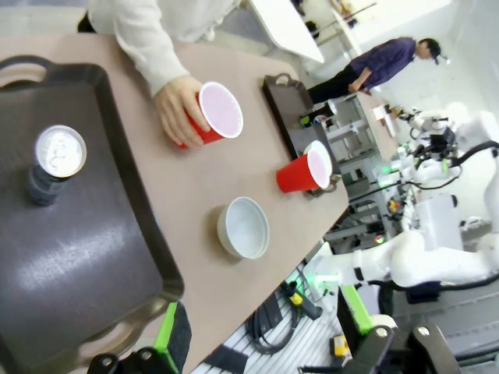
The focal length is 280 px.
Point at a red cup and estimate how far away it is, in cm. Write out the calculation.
Location: (221, 109)
Endpoints: (200, 91), (231, 138)
Size in pixels = √((231 − 200)² + (138 − 91)²) = 56 px
Physical size ≈ 9.0 cm
Distance = focal length × physical size ÷ size in pixels = 280 × 9.0 ÷ 56 = 45.0 cm
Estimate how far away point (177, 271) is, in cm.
40.5
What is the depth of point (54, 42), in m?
0.33
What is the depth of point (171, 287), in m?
0.41
